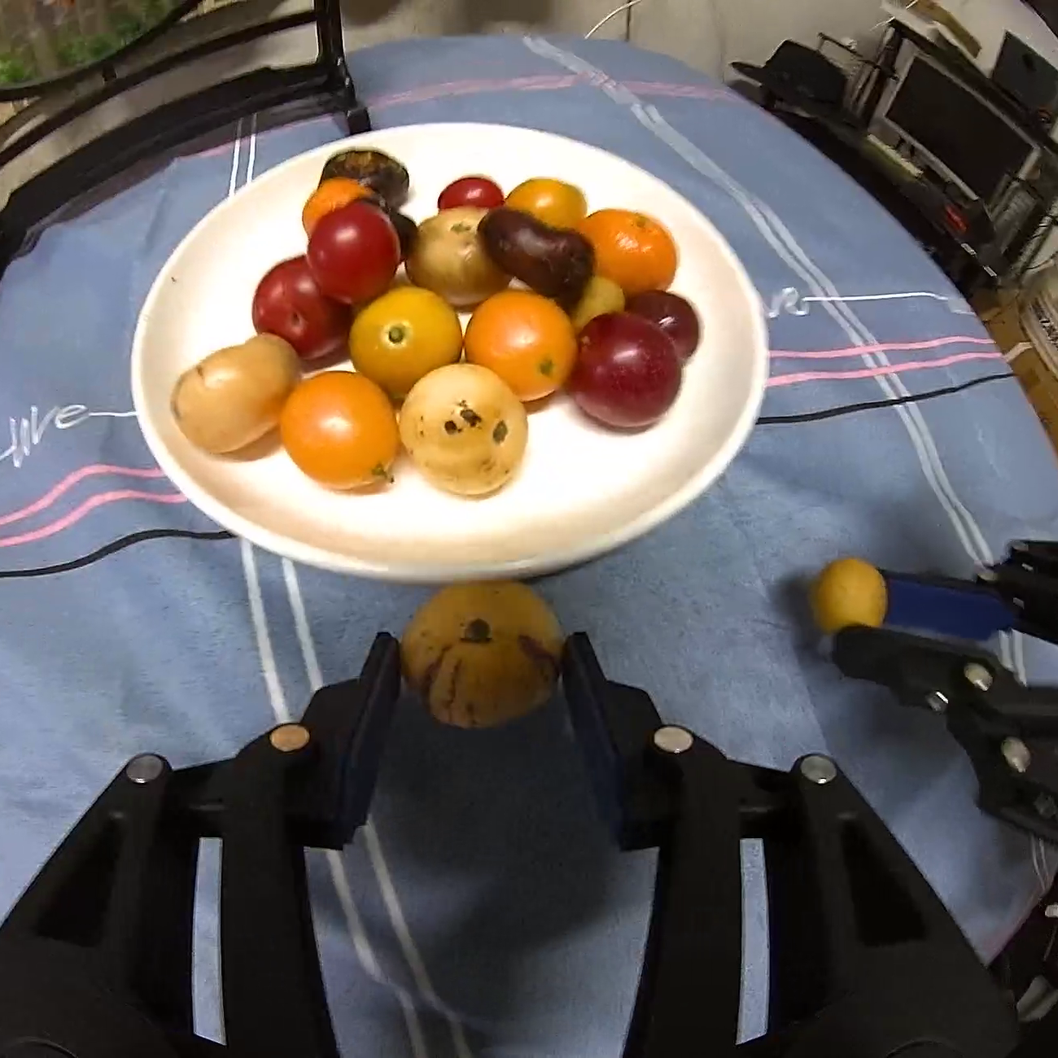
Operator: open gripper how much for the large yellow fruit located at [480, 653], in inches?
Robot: 1.5
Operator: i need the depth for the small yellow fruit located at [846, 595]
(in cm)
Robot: 11.5
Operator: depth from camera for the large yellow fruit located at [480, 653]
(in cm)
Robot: 11.1
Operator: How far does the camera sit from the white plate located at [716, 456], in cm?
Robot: 14.1
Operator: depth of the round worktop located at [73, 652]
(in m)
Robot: 0.136
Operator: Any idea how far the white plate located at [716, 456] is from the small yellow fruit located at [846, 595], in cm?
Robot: 5.9
